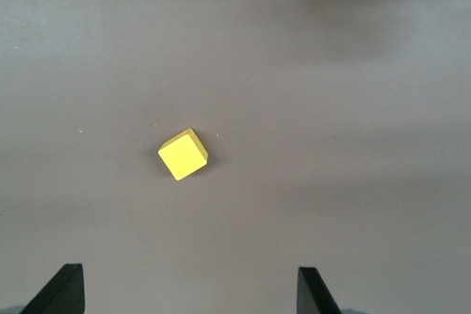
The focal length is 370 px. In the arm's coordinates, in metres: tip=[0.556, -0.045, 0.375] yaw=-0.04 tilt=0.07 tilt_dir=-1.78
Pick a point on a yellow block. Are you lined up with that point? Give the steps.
Yellow block: at (183, 153)
Spot straight below the gripper: (211, 135)
Offset right in the picture: about -0.036 m
Offset up in the picture: about -0.014 m
Picture right, in the arm's axes = (cos(yaw), sin(yaw)) = (cos(-0.04), sin(-0.04)) = (0.999, -0.040)
Picture up, in the arm's axes = (-sin(yaw), cos(yaw)) = (0.040, 0.999)
Move = offset right * picture right + offset up * picture up = -0.036 * (0.999, -0.040) + (-0.014) * (0.040, 0.999) = (-0.037, -0.013) m
Target = tip + move = (0.556, -0.045) + (-0.037, -0.013) = (0.519, -0.058) m
Distance to move = sqrt((-0.037)^2 + (-0.013)^2) = 0.039 m
Lined up (within 0.02 m)? 0.039 >= 0.02, so no
